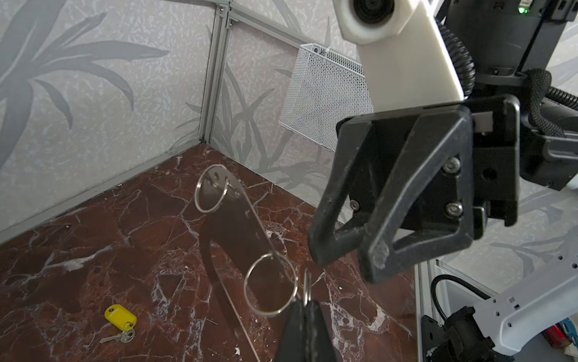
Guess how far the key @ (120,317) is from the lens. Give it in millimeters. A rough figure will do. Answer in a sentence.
I'd say 406 millimeters.
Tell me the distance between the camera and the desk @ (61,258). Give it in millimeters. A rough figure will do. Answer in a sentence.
It's 445 millimeters away.
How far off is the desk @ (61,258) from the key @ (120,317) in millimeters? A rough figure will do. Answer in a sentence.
I'd say 145 millimeters.
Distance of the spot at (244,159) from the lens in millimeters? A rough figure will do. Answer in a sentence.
Its depth is about 858 millimeters.
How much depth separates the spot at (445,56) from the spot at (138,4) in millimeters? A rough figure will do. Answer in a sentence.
The spot at (138,4) is farther by 366 millimeters.
